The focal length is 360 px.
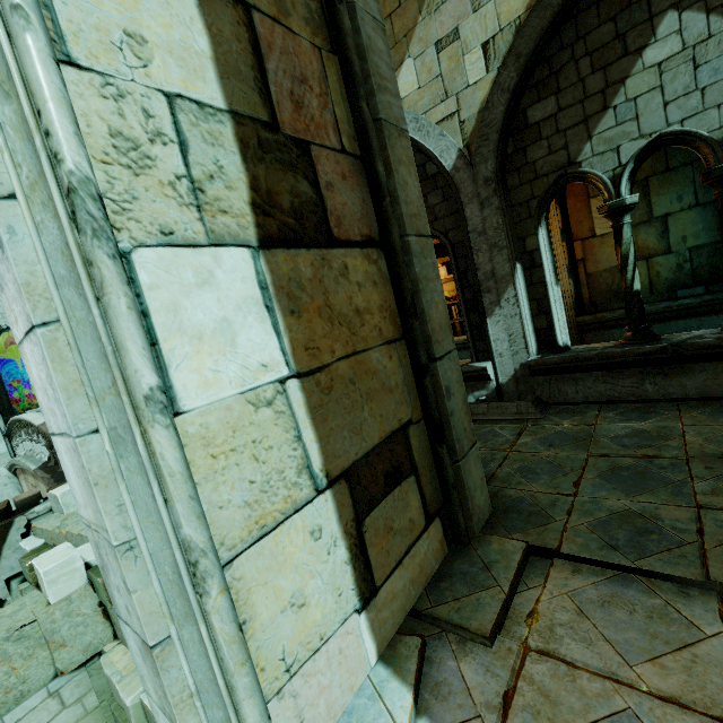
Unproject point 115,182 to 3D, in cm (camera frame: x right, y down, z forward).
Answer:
(-94, -68, 138)

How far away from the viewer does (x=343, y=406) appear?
2189 mm

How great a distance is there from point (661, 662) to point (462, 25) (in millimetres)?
7017

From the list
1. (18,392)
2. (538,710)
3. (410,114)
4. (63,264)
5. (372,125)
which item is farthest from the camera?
(18,392)

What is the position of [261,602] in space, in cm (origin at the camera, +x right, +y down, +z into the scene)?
(-45, 109, 163)

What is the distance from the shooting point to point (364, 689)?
200 cm

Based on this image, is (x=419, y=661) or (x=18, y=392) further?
(x=18, y=392)

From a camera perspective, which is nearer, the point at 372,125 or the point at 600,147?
the point at 372,125

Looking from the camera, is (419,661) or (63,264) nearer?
(63,264)

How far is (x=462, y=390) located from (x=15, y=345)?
32551 millimetres

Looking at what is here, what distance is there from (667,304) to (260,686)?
8.66 m

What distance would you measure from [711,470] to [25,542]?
1023cm

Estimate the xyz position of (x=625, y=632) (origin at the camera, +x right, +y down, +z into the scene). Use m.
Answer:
(1.48, 1.52, 2.03)

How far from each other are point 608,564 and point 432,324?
6.70ft

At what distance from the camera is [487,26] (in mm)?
4887

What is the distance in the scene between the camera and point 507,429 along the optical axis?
493 centimetres

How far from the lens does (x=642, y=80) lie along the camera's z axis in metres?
4.16

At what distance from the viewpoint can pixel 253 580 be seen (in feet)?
5.31

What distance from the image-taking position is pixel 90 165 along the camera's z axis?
130cm

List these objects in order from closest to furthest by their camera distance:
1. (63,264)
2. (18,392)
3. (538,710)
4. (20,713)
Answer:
1. (63,264)
2. (538,710)
3. (20,713)
4. (18,392)

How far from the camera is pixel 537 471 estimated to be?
378 centimetres

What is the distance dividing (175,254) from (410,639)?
2525 millimetres

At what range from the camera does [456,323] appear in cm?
976
